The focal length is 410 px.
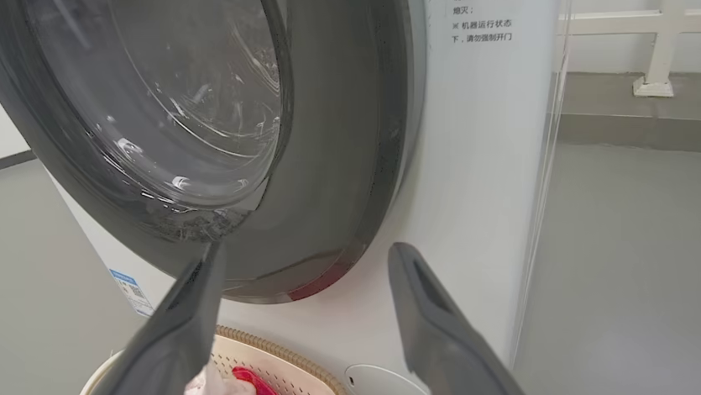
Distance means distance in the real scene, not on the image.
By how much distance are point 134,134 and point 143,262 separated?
20.3cm

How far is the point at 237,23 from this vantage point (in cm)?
32.1

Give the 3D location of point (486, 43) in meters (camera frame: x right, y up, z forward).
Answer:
(0.067, 0.077, 0.222)

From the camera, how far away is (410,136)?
24.2 centimetres

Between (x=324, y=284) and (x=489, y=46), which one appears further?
(x=324, y=284)

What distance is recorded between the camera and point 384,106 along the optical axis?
22.6cm

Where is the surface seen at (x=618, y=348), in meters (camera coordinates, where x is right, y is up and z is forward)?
(0.349, -0.199, 0.572)

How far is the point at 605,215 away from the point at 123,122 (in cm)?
79.8

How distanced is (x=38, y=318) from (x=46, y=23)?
2.125 feet

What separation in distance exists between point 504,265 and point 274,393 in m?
0.299

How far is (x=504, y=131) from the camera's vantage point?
0.243 meters

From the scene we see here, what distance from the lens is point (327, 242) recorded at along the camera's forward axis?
0.989 feet

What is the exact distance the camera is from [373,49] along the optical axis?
0.702ft

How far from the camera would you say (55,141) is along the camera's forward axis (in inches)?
16.46

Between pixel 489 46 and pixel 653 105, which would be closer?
pixel 489 46

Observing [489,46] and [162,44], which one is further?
[162,44]

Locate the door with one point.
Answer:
(176, 97)

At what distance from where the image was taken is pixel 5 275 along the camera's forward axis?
0.877 m
